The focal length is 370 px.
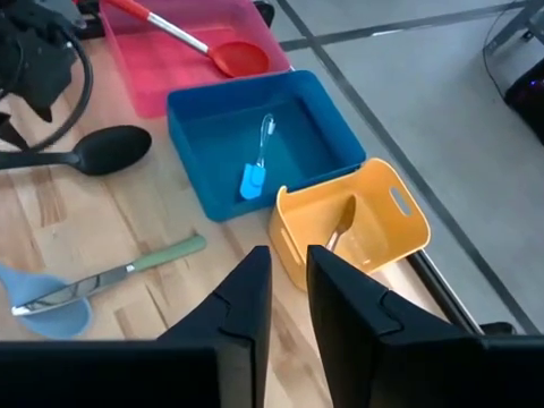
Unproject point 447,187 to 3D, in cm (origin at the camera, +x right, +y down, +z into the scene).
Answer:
(90.5, -8.6, 193.9)

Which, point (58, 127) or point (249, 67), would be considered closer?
point (58, 127)

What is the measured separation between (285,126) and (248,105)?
0.224 feet

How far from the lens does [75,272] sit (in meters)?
0.415

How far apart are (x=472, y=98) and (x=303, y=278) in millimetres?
2391

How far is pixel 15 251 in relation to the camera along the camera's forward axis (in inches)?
15.88

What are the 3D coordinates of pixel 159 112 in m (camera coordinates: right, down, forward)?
(-0.164, -0.133, 0.531)

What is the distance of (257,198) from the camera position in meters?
0.466

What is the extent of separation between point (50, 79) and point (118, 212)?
0.190 meters

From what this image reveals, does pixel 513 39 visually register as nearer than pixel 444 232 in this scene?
No

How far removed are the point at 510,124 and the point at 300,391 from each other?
2.538 m

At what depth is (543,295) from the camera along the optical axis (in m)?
1.814

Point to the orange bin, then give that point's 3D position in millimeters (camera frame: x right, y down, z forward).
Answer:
(353, 228), at (122, 37, 566)

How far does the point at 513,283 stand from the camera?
1786mm

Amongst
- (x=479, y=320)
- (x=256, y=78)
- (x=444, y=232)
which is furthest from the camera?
(x=444, y=232)

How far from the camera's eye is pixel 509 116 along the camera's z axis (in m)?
2.404

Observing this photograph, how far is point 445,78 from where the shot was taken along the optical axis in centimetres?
236.8

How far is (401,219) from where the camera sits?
544mm
